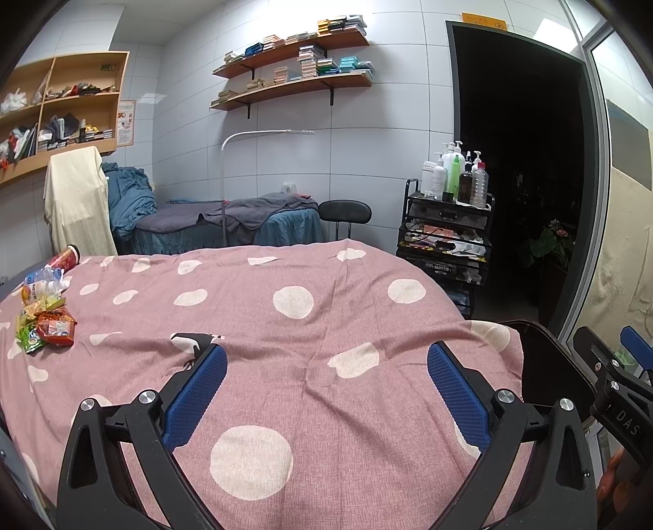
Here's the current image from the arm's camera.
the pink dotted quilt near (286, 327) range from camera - 369 mm.
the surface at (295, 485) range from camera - 127 mm.
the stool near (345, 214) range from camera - 1409 mm.
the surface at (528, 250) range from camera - 1642 mm.
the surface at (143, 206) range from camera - 1502 mm.
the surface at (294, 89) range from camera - 1268 mm.
